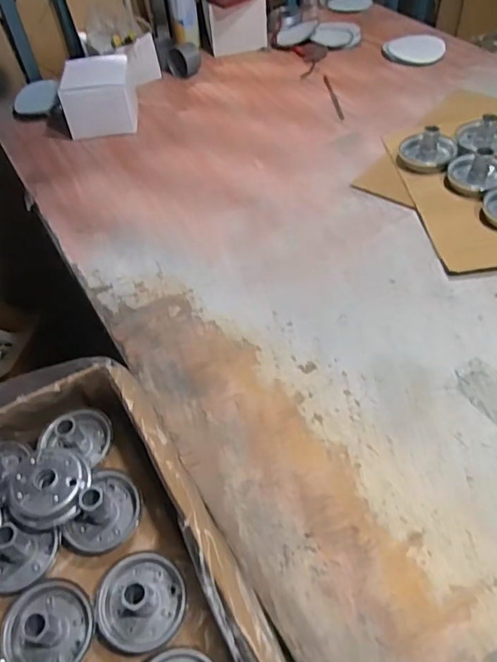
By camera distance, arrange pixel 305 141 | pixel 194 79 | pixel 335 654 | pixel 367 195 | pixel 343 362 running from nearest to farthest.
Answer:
pixel 335 654, pixel 343 362, pixel 367 195, pixel 305 141, pixel 194 79

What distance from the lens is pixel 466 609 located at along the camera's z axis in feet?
1.552

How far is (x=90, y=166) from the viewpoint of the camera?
3.387 feet

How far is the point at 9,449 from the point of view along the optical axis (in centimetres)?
64.7

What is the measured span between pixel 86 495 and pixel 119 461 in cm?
7.9

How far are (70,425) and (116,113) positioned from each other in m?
0.728

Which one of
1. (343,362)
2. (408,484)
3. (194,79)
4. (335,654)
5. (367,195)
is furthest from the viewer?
(194,79)

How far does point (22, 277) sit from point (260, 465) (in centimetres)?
99.2

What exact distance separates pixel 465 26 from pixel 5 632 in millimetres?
2286

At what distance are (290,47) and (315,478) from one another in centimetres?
113.9

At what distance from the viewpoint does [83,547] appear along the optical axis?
0.559 meters

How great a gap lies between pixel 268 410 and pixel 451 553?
9.48 inches

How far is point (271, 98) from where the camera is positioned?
1.156m

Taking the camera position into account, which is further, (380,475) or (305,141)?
(305,141)

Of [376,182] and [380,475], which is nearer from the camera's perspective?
[380,475]

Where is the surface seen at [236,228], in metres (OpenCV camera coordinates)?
(-0.019, -0.167, 0.861)

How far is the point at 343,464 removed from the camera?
572 millimetres

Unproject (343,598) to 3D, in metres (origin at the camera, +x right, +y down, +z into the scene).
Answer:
(0.089, 0.251, 0.486)

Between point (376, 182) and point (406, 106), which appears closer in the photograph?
point (376, 182)

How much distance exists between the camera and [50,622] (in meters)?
0.482

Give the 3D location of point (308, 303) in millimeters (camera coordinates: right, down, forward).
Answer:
(84, -38, 741)

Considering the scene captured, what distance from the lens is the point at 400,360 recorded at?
2.168ft

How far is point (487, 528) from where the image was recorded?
522 mm
